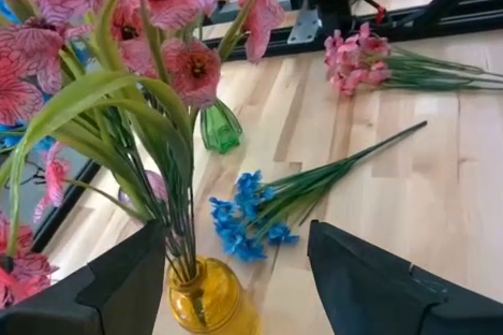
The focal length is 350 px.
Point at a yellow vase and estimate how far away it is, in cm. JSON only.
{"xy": [211, 306], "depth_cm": 28.4}
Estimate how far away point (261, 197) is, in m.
0.421
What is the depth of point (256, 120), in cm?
56.8
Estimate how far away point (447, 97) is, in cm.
46.1
